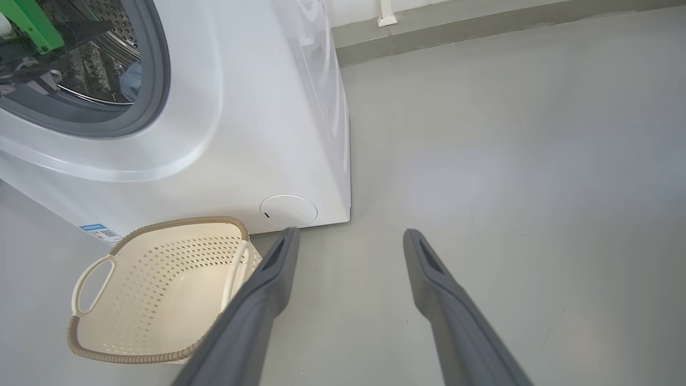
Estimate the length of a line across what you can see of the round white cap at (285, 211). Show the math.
Real span ≈ 10.4 cm
Opposite edges: (260, 211), (317, 211)
Span in pixels = 317 − 260 = 57 px
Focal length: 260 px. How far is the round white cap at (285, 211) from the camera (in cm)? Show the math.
Depth = focal length × real span ÷ span in pixels = 260 × 10.4 ÷ 57 = 47.4 cm
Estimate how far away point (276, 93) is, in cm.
31.0
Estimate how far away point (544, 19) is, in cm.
86.2
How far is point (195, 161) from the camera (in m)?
0.394
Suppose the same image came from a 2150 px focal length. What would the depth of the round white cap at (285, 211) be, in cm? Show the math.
Depth = focal length × real span ÷ span in pixels = 2150 × 10.4 ÷ 57 = 392.3 cm
